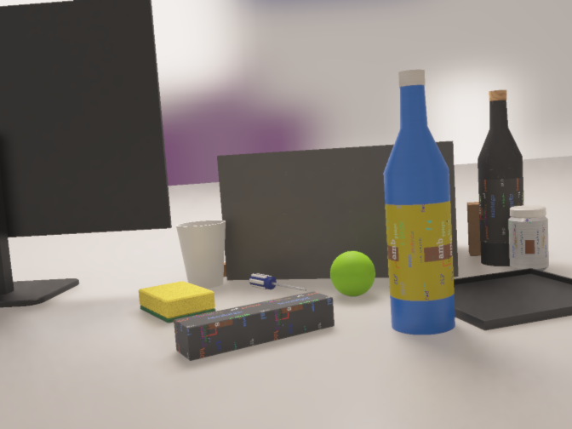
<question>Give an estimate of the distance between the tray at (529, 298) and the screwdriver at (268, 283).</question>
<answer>approximately 39.4 cm</answer>
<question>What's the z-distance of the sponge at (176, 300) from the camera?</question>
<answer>approximately 82.1 cm</answer>
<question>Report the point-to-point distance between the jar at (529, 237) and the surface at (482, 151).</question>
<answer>approximately 17.5 cm</answer>
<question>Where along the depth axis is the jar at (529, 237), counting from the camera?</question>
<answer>approximately 94.6 cm</answer>
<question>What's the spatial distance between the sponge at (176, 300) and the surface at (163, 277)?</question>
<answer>approximately 32.9 cm</answer>
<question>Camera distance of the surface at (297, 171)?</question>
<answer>approximately 101.5 cm</answer>
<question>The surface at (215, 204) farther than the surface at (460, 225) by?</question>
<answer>approximately 129.1 cm</answer>
